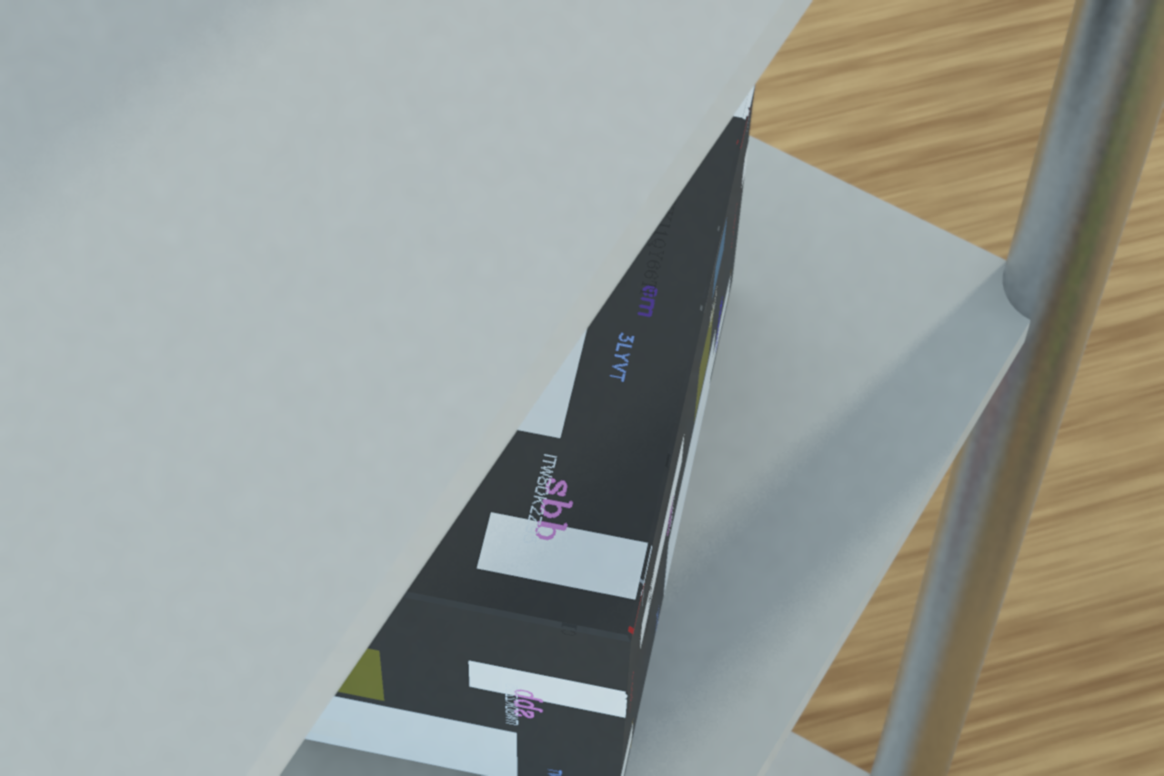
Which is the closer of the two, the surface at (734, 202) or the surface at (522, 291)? surface at (522, 291)
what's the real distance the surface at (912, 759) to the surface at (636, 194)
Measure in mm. 537
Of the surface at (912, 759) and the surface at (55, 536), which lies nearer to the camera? surface at (55, 536)
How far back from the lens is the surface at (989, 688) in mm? 882
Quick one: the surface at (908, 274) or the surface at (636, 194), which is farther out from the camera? surface at (908, 274)
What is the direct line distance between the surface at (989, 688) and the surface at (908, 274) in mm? 293
